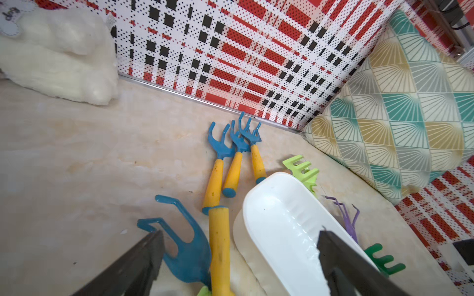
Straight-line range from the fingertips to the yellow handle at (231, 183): 20.7 centimetres.
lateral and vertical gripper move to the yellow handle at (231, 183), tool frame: Left 1.5 centimetres / down 10.4 centimetres.
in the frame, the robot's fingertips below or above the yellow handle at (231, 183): Below.
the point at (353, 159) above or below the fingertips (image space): Above.
